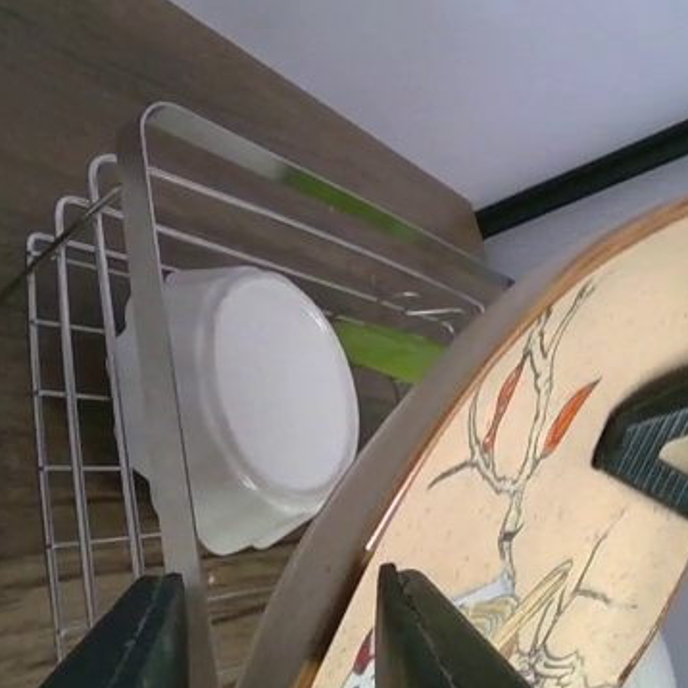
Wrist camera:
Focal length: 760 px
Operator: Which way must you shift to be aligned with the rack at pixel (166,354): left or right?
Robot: left
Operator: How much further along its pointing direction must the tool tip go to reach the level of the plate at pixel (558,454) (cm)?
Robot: 6.4 centimeters
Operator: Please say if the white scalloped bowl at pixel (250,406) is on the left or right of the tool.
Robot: left
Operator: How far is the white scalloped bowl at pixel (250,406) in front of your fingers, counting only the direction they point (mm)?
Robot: 211 millimeters
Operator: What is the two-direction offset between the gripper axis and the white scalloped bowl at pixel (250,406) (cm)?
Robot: 1.2 centimeters left, 9.0 centimeters down
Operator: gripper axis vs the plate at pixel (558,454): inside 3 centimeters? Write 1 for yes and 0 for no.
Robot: 0
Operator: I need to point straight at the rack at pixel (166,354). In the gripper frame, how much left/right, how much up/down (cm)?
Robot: 3.4 centimeters left, 2.7 centimeters down
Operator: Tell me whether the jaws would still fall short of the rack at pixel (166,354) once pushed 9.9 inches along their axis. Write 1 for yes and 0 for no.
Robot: 0
